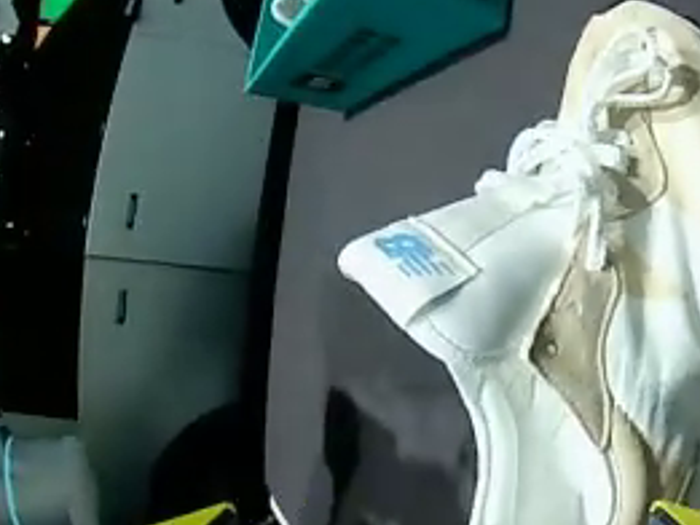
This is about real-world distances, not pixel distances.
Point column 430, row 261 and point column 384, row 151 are 45.0 cm apart.
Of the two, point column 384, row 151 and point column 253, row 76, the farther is point column 253, row 76.
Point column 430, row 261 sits 17.9 cm from the camera.
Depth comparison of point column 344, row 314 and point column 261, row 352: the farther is point column 261, row 352.
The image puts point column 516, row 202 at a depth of 19.7 cm.
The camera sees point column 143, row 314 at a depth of 239.2 cm.
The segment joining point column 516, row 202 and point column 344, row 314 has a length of 48.6 cm.
